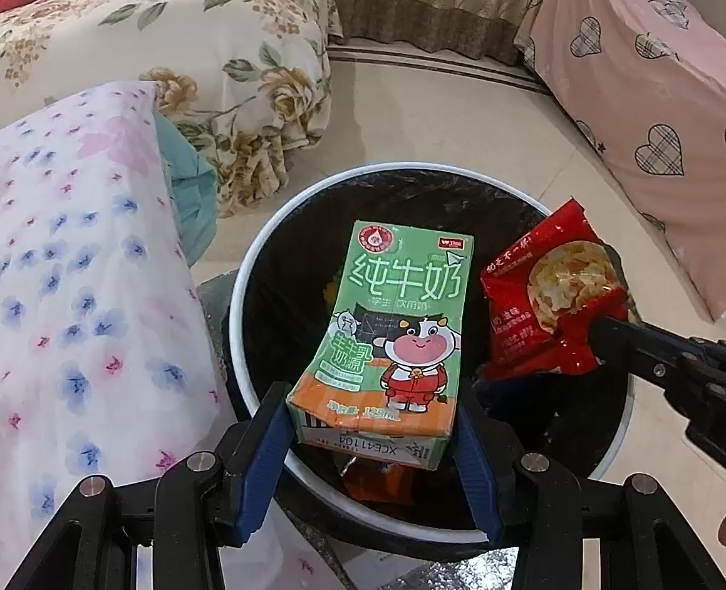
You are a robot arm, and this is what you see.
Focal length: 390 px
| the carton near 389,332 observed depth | 12 cm |
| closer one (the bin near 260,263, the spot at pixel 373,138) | the bin near 260,263 |
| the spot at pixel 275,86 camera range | 60 cm |
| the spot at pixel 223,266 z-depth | 75 cm |
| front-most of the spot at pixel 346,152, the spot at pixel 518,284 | the spot at pixel 518,284 |
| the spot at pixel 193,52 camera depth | 53 cm |
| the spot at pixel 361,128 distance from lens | 108 cm |
